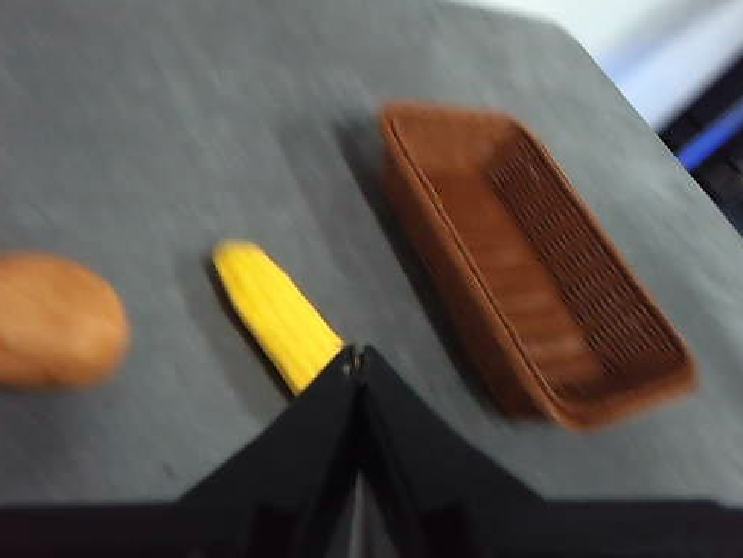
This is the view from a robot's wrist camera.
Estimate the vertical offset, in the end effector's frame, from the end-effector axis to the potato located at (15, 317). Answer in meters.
Move the gripper 0.071 meters down.
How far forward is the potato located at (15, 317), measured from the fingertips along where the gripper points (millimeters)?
157 millimeters in the pointing direction.
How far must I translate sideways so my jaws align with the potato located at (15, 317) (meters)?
Around 0.149 meters to the left.
